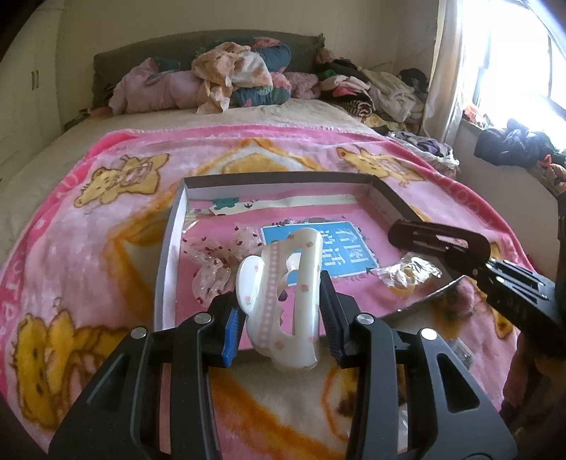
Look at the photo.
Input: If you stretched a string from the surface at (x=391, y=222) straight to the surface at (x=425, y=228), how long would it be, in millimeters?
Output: About 127 mm.
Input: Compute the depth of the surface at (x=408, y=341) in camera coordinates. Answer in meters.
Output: 0.064 m, roughly.
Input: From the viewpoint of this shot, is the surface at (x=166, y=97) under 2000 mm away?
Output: yes
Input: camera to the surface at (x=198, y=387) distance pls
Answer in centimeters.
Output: The depth is 4.4 cm.
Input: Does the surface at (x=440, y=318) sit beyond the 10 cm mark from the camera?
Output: yes
